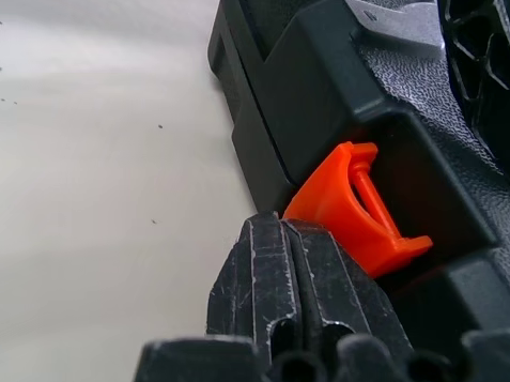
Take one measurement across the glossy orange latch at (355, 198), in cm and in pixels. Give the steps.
True size ≈ 3.1 cm
Opposite edges: (315, 171), (429, 249)
Size in pixels = √((429 − 315)² + (249 − 171)²) = 138 px
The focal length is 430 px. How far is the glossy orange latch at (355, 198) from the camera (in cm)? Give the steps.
Depth = focal length × true size / size in pixels = 430 × 3.1 / 138 = 9.7 cm
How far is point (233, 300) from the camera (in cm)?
6.9
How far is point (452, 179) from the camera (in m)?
0.092
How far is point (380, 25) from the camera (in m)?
0.109
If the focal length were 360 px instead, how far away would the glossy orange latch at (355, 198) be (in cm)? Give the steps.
Depth = focal length × true size / size in pixels = 360 × 3.1 / 138 = 8.1 cm
